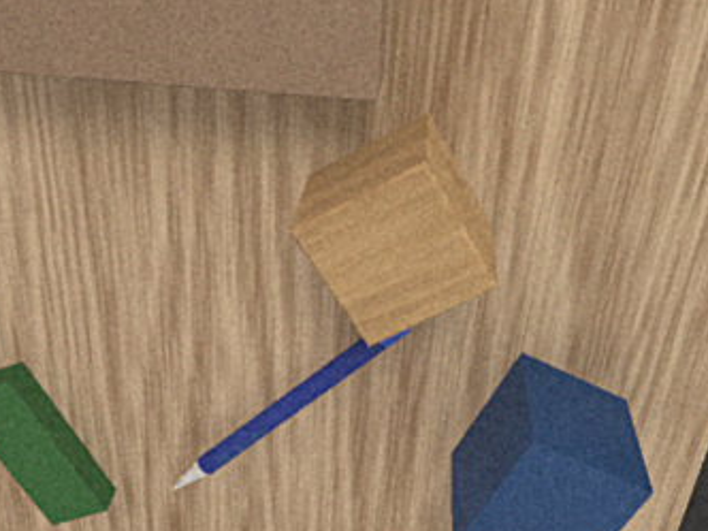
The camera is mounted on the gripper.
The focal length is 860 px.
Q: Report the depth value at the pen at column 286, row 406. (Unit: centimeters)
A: 31.8
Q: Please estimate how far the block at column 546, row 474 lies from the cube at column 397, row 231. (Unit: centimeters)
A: 9.5
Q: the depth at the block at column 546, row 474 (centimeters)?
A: 26.8
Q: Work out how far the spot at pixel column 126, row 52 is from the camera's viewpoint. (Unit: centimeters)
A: 23.8
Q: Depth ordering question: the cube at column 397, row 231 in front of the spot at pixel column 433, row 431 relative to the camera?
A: yes
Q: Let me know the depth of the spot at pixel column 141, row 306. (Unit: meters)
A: 0.313
